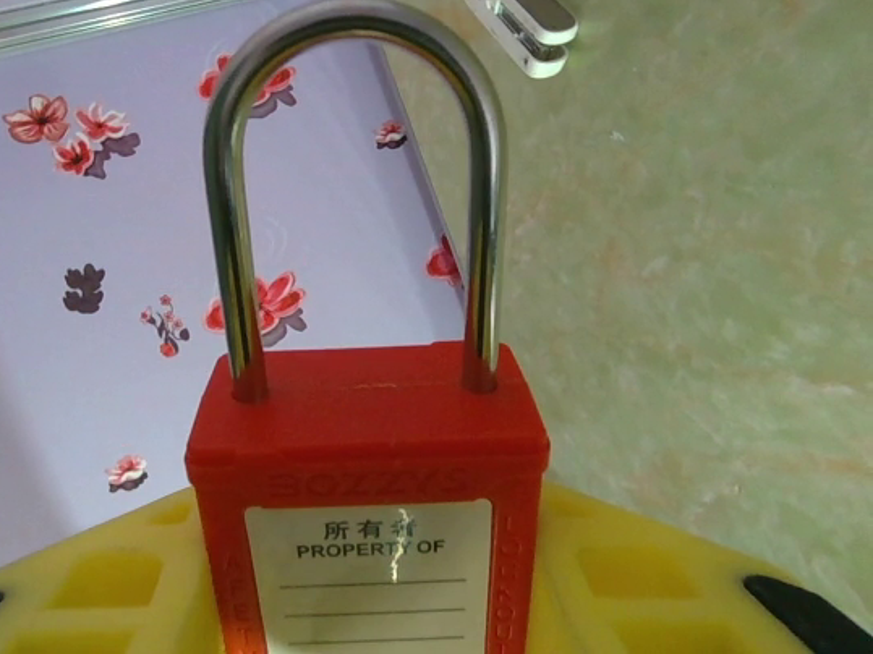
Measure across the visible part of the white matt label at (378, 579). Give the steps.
Actual size ~ 2.7 cm
Edges: (258, 584), (488, 576)
Apparent size = sqrt((488 - 258)**2 + (584 - 576)**2) = 230 px
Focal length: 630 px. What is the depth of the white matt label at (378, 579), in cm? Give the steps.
Distance from the camera = focal length * actual size / apparent size = 630 * 2.7 / 230 = 7.4 cm
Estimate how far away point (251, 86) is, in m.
0.07
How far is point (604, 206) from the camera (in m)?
0.44
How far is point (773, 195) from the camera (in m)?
0.32
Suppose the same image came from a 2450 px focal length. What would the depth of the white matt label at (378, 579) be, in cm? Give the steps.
Distance from the camera = focal length * actual size / apparent size = 2450 * 2.7 / 230 = 28.8 cm
